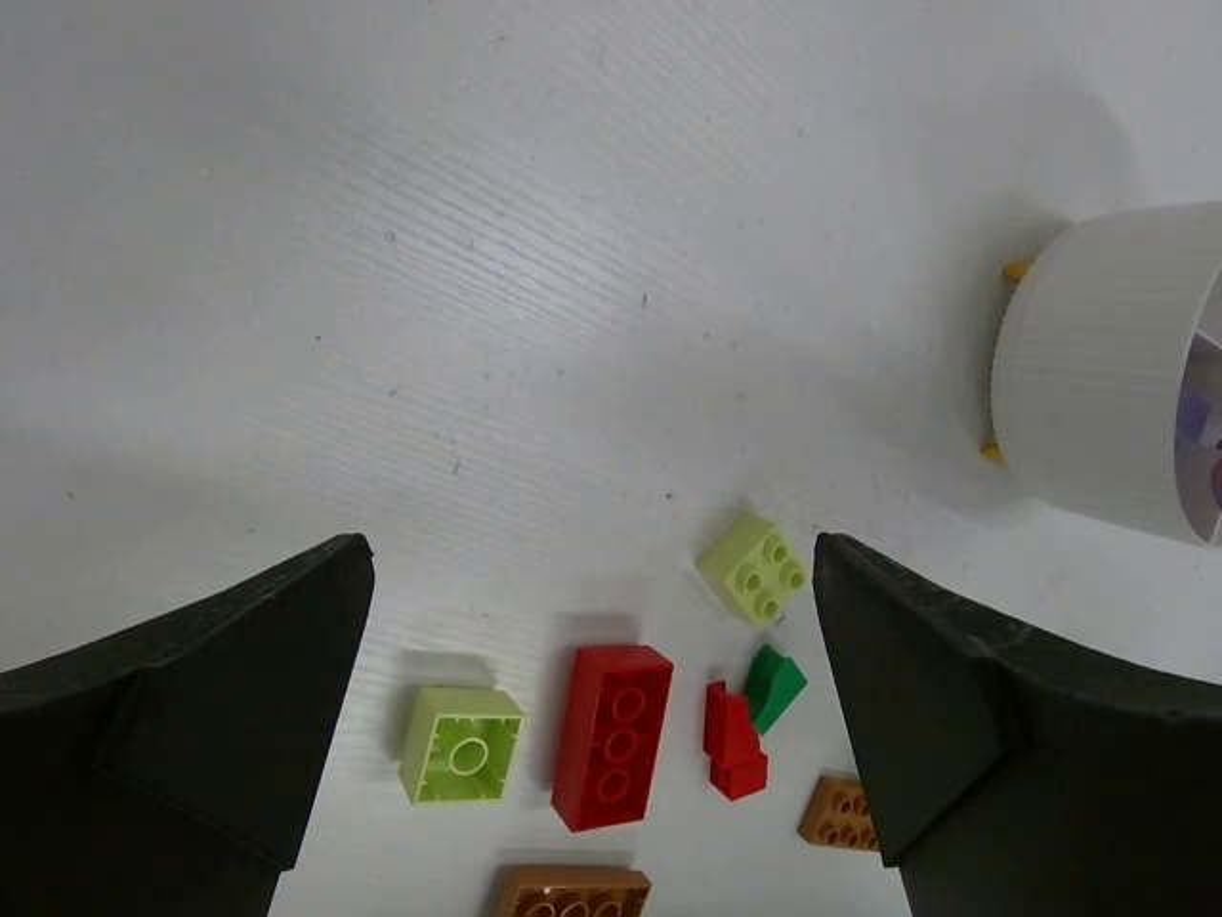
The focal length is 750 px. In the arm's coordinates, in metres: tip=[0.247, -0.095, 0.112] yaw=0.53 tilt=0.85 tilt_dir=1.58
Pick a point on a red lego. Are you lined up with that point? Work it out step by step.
Red lego: at (621, 682)
Where the gripper would land if it went straight down: (436, 470)
Error right in the picture ≈ 0.059 m
Error up in the picture ≈ -0.081 m
Picture right, in the arm's axes = (cos(yaw), sin(yaw)) = (cos(0.53), sin(0.53)) = (0.863, 0.506)
Picture up, in the arm's axes = (-sin(yaw), cos(yaw)) = (-0.506, 0.863)
Move = error right · picture right + error up · picture up = 0.059 · (0.863, 0.506) + (-0.081) · (-0.506, 0.863) = (0.092, -0.040) m
Goal = tip + move = (0.247, -0.095) + (0.092, -0.040) = (0.339, -0.135) m
Distance to move = √(0.092² + (-0.040)²) = 0.100 m
Lined up (within 0.02 m)? 0.100 ≥ 0.02, so no
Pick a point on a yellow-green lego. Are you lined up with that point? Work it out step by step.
Yellow-green lego: at (464, 730)
Where the gripper would land if it went straight down: (436, 470)
Error right in the picture ≈ 0.001 m
Error up in the picture ≈ -0.085 m
Picture right, in the arm's axes = (cos(yaw), sin(yaw)) = (cos(0.53), sin(0.53)) = (0.863, 0.506)
Picture up, in the arm's axes = (-sin(yaw), cos(yaw)) = (-0.506, 0.863)
Move = error right · picture right + error up · picture up = 0.001 · (0.863, 0.506) + (-0.085) · (-0.506, 0.863) = (0.044, -0.073) m
Goal = tip + move = (0.247, -0.095) + (0.044, -0.073) = (0.291, -0.168) m
Distance to move = √(0.044² + (-0.073)²) = 0.085 m
Lined up (within 0.02 m)? 0.085 ≥ 0.02, so no
